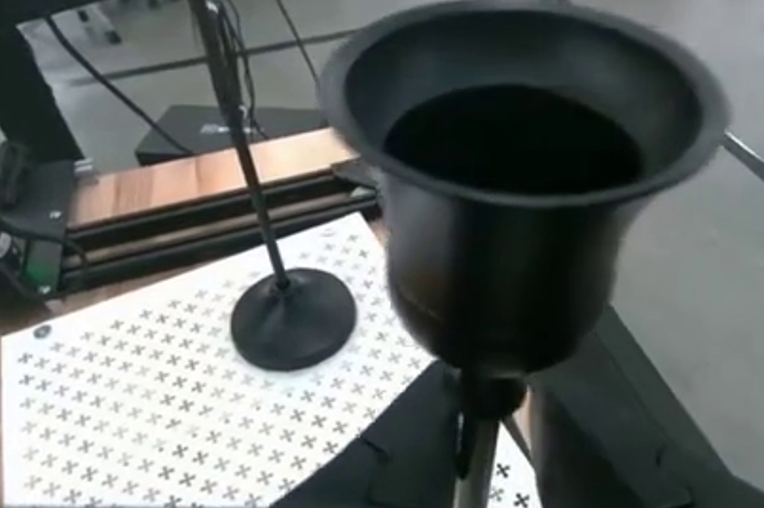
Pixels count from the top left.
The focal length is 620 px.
Is the black holder at (294,313) still farther away than 13 cm along the line the tool tip is pointing? Return a boolean.

True

How big is the sideways gap from the hand to the black holder at (294,313), and which way?

Looks like 8.7 cm left.

